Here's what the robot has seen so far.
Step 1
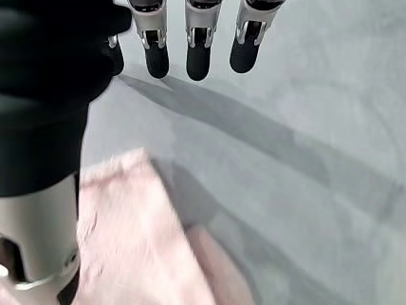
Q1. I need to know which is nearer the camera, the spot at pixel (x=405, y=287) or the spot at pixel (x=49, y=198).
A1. the spot at pixel (x=49, y=198)

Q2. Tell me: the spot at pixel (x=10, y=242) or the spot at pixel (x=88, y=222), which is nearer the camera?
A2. the spot at pixel (x=10, y=242)

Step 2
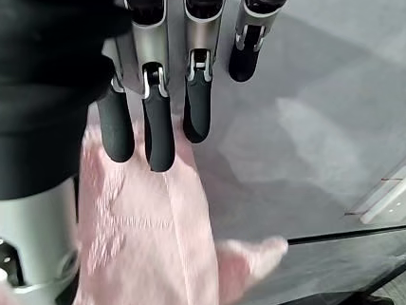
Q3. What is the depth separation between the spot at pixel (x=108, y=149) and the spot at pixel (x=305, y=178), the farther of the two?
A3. 15.0 cm

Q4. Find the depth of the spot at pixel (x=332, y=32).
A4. 19.0 cm

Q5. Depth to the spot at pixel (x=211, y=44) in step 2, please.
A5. 12.9 cm

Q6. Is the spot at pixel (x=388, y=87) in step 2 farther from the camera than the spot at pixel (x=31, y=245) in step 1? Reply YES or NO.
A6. YES

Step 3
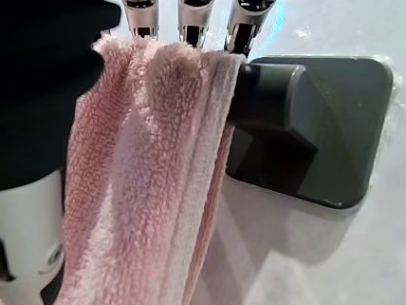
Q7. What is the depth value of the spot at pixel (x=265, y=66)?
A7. 12.7 cm

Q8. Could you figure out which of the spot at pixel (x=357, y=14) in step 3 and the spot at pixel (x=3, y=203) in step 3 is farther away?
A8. the spot at pixel (x=357, y=14) in step 3

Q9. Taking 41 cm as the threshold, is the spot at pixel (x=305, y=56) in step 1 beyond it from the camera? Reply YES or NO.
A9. NO

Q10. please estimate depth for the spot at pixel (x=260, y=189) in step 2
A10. 28.7 cm

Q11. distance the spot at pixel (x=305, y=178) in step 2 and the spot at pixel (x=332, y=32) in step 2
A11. 15.2 cm

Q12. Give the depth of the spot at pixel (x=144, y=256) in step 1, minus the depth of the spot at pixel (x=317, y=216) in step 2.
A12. -17.2 cm

